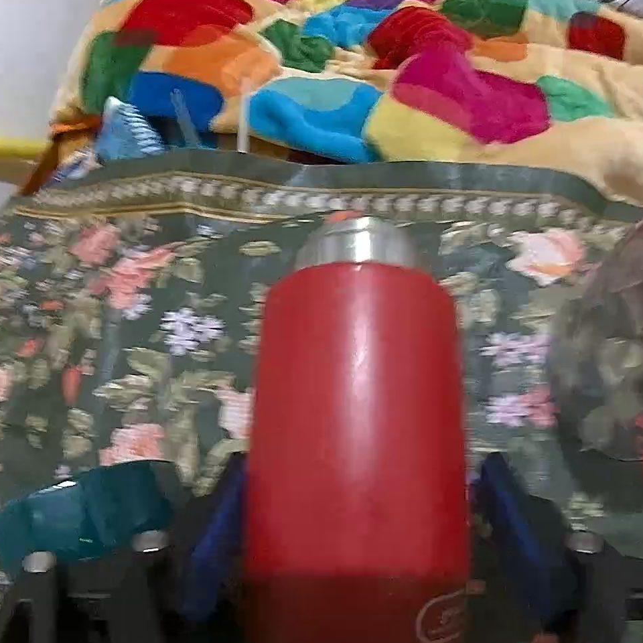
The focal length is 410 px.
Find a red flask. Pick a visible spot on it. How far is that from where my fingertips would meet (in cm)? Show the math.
Where the fingertips would meet: at (367, 463), depth ≈ 13.1 cm
Red flask: at (358, 460), depth ≈ 8.6 cm
Ahead = object depth - fingertip depth = 8.6 - 13.1 = -4.5 cm
Right of the fingertips ≈ -0.2 cm
Down from the fingertips ≈ -1.2 cm
Distance = √(ahead² + right² + down²) = √((-4.5)² + (-0.2)² + (-1.2)²) = 4.7 cm
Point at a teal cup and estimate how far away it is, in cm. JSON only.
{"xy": [80, 517], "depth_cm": 7.7}
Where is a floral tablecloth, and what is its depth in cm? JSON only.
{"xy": [114, 339], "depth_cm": 17.0}
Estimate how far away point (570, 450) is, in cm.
13.2
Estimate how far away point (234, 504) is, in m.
0.091
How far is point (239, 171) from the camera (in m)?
0.307
